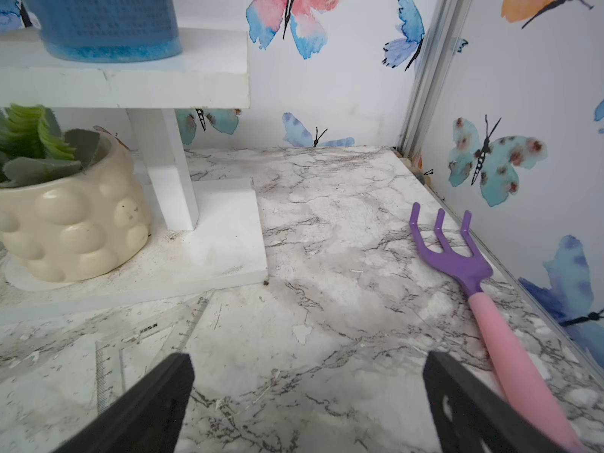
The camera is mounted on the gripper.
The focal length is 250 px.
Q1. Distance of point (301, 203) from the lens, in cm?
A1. It's 32.2 cm away.

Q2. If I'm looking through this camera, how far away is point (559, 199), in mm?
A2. 274 mm.

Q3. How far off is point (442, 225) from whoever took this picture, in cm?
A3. About 29.7 cm from the camera.

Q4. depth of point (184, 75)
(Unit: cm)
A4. Roughly 12.1 cm from the viewpoint.

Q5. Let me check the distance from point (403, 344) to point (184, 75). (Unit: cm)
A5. About 21.9 cm.

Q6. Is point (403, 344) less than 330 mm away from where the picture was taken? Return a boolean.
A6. true

